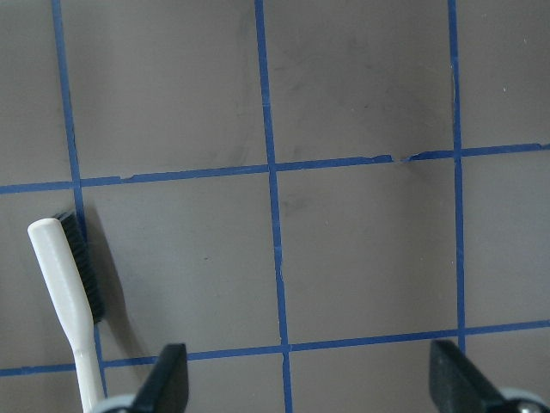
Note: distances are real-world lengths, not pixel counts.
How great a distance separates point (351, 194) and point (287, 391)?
279 mm

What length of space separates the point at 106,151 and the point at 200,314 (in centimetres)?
24.0

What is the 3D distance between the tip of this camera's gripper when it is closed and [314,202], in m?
0.355

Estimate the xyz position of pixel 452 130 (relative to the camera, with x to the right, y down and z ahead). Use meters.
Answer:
(0.219, -0.093, 0.504)

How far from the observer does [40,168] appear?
492 mm

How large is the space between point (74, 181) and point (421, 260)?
0.455 meters

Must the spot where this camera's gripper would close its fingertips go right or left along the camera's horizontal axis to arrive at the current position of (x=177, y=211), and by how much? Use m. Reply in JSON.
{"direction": "left", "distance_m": 0.141}

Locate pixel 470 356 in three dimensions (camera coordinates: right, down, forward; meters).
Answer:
(0.259, 0.208, 0.539)

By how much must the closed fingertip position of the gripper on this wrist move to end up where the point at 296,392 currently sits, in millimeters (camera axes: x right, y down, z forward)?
(12, 195, 376)

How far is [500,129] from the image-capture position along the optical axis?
1.658 ft

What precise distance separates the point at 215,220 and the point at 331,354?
23.6 centimetres

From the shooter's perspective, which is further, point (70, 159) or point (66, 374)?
point (66, 374)

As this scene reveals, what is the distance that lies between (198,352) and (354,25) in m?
0.461

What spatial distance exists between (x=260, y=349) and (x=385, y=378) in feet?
0.570

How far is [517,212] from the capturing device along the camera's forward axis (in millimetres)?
518

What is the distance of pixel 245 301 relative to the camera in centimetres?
52.0

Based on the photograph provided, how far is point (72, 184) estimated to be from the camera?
19.50 inches

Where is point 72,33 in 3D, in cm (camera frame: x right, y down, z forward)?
(-24.8, -20.3, 47.4)

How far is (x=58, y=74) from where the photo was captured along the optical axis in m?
0.478

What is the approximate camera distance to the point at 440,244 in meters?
0.520

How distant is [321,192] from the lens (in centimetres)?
50.7

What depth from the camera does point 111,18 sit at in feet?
1.553

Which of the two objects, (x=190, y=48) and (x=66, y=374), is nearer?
(x=190, y=48)

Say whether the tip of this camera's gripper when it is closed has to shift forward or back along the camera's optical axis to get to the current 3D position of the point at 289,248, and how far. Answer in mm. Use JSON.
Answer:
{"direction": "forward", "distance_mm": 354}

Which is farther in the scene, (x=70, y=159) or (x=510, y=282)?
(x=510, y=282)
